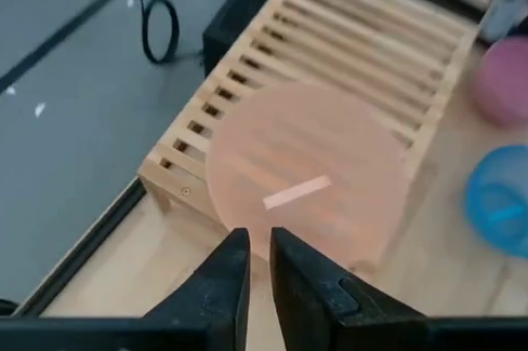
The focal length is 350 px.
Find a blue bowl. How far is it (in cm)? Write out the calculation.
Pixel: (523, 180)
Endpoints: (520, 146), (520, 256)
Apparent size = 256 - 146 = 110 px
True size ≈ 16.1 cm
Distance = focal length · true size / apparent size = 350 · 16.1 / 110 = 51.2 cm
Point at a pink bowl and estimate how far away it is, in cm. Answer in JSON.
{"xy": [525, 83], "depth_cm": 57.6}
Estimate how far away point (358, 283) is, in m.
0.07
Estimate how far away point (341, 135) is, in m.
0.32
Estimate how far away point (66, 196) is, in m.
1.38
